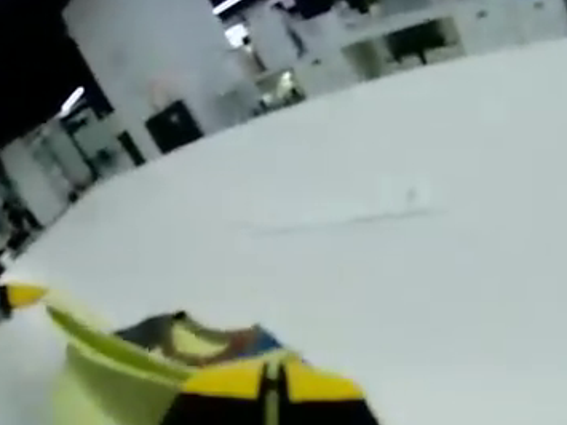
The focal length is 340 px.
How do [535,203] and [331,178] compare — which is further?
[331,178]

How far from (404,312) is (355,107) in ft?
1.931

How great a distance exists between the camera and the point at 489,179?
1.066 ft

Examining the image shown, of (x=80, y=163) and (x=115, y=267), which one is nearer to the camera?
(x=115, y=267)

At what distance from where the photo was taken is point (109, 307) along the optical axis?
0.476 m

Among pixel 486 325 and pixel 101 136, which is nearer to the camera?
pixel 486 325

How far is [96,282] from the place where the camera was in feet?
1.922

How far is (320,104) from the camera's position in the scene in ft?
2.996

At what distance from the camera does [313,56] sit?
2135mm

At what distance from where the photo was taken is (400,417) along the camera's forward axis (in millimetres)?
179

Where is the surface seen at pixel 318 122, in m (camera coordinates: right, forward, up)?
(0.084, 0.769, 0.213)

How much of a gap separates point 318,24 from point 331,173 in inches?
79.77

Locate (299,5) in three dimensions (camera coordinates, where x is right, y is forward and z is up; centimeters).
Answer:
(23.3, 364.2, 260.6)

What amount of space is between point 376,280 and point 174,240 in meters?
0.399

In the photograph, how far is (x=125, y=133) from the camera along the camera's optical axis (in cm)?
316.4

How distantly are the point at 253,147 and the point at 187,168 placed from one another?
10.13 inches

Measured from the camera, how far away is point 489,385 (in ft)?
0.540

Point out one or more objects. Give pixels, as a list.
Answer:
- garment (115, 373)
